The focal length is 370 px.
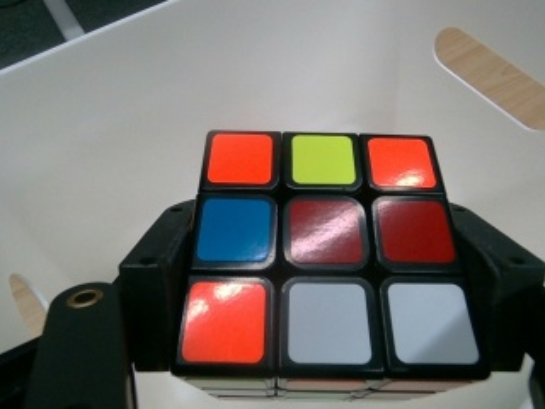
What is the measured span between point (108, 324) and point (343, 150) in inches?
2.60

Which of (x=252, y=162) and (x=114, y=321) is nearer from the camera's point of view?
(x=114, y=321)

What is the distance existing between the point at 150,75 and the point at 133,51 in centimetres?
1.4

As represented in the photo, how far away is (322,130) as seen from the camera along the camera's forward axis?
298 millimetres

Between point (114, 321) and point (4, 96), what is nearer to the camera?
point (114, 321)

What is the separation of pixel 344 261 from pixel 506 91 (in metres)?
0.354

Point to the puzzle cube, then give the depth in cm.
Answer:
(327, 254), 8.0 cm

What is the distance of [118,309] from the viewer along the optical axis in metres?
0.064

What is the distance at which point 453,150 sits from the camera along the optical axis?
25.2 centimetres

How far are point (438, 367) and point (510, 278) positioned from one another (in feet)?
0.068

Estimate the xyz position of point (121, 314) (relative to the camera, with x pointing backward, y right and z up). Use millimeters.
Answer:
(-64, -26, -19)

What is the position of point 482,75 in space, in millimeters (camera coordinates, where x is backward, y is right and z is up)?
(-352, 203, 124)

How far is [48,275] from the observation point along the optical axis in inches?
6.97

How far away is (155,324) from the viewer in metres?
0.070

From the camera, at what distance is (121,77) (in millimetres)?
163

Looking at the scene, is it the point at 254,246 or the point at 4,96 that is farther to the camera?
the point at 4,96

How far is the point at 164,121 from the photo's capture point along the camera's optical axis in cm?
19.6

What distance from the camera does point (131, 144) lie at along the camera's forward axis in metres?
0.191
